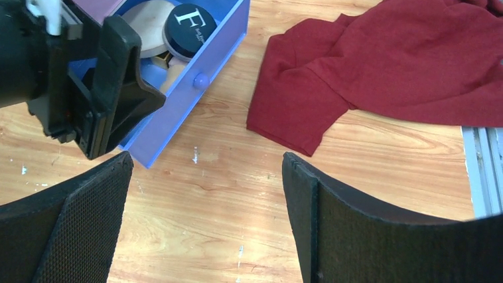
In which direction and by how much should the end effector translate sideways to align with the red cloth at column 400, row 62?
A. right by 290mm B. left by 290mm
A. right by 290mm
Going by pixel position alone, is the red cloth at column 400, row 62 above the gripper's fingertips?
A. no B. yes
B. yes
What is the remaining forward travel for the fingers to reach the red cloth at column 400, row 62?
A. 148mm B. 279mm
B. 279mm
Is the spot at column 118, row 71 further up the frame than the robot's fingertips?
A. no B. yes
B. yes
